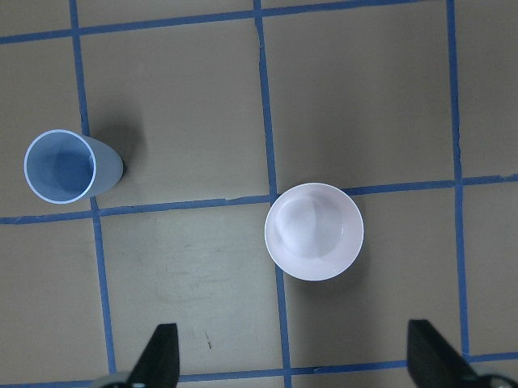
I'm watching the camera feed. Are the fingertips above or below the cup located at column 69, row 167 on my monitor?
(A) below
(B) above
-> A
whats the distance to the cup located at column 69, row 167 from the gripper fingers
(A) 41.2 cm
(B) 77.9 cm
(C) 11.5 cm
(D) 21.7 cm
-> A
